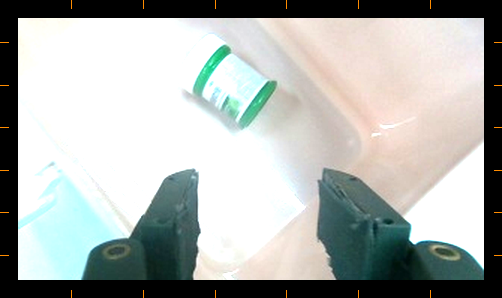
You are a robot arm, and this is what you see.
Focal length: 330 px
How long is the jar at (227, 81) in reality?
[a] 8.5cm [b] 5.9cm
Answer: b
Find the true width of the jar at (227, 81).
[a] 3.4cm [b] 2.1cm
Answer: a
